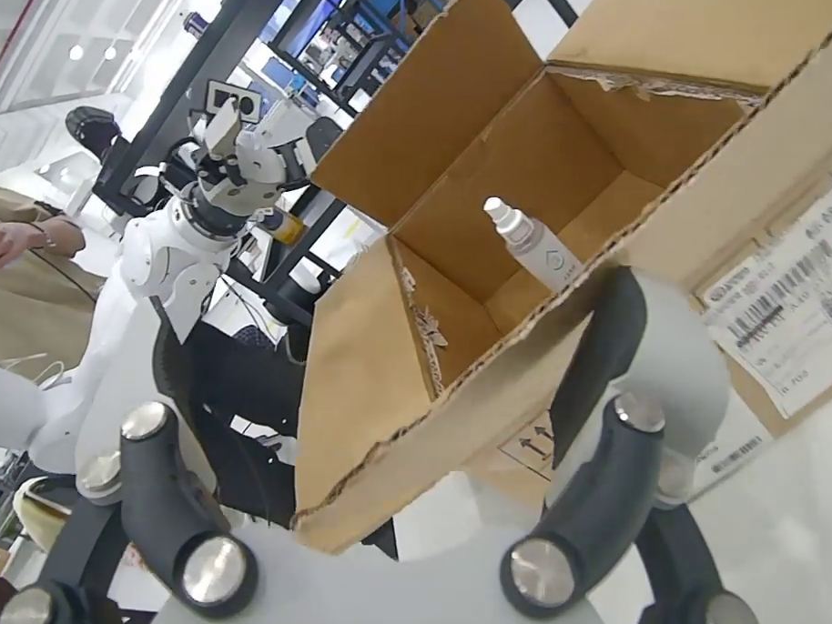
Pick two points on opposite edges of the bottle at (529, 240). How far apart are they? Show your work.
Physical size ≈ 3.9 cm
Edges: (513, 257), (545, 225)
Apparent size = √((545 - 513)² + (257 - 225)²) = 45 px
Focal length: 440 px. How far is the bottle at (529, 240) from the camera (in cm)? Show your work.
Distance = focal length · physical size / apparent size = 440 · 3.9 / 45 = 38.1 cm
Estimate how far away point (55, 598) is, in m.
0.063
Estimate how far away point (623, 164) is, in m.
0.433
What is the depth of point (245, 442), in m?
0.850
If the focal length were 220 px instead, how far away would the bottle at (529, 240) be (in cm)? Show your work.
Distance = focal length · physical size / apparent size = 220 · 3.9 / 45 = 19.1 cm
